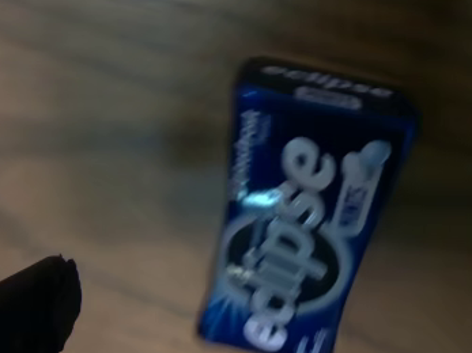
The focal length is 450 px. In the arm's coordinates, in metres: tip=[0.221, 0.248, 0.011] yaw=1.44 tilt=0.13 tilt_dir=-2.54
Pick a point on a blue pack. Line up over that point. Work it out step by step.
Blue pack: pixel (306, 209)
Going straight down, the gripper lands at: (294, 239)
Gap right in the picture: about 0.003 m
Gap up in the picture: about 0.008 m
Picture right, in the arm's axes = (cos(yaw), sin(yaw)) = (cos(1.44), sin(1.44)) = (0.130, 0.991)
Picture up, in the arm's axes = (-sin(yaw), cos(yaw)) = (-0.991, 0.130)
Move = gap right * picture right + gap up * picture up = 0.003 * (0.130, 0.991) + 0.008 * (-0.991, 0.130) = (-0.008, 0.004) m
Goal = tip + move = (0.221, 0.248) + (-0.008, 0.004) = (0.213, 0.252) m
Length of the move = sqrt((-0.008)^2 + 0.004^2) = 0.009 m
Lined up already (within 0.02 m)? 0.009 < 0.02, so yes
